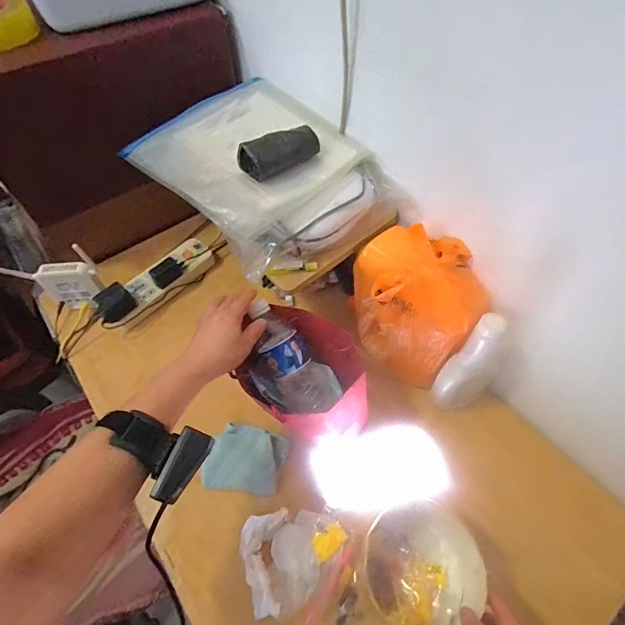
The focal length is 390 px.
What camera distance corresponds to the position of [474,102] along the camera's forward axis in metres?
0.53

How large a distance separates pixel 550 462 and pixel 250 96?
2.567 feet

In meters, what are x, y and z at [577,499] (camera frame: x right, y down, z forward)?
(0.402, 0.284, 0.588)

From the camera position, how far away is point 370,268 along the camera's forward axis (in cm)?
55.3

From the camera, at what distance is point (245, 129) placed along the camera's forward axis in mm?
666

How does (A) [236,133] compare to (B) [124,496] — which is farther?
(A) [236,133]

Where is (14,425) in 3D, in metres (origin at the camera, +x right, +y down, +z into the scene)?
(-0.692, 0.263, 0.898)

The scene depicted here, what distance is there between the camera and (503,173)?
55.2cm

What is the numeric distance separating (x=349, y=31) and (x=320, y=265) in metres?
0.30

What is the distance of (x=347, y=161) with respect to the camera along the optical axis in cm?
56.3

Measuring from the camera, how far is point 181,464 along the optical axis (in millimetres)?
378

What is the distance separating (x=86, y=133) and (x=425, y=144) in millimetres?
624

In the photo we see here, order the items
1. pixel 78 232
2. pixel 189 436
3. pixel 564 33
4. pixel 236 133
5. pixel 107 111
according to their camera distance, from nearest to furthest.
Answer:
pixel 189 436
pixel 564 33
pixel 236 133
pixel 107 111
pixel 78 232

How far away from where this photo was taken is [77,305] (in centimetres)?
76.2

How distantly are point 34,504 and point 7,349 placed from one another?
0.86 metres

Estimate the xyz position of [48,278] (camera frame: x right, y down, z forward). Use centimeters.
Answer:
(-48.8, -6.2, 71.5)

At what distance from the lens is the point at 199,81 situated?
806 mm

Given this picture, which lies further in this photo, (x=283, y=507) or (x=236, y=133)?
(x=236, y=133)

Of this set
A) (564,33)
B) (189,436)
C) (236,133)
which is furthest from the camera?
(236,133)

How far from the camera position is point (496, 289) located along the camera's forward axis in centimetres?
61.0

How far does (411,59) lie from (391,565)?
66.7cm

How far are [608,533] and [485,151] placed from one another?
0.57m
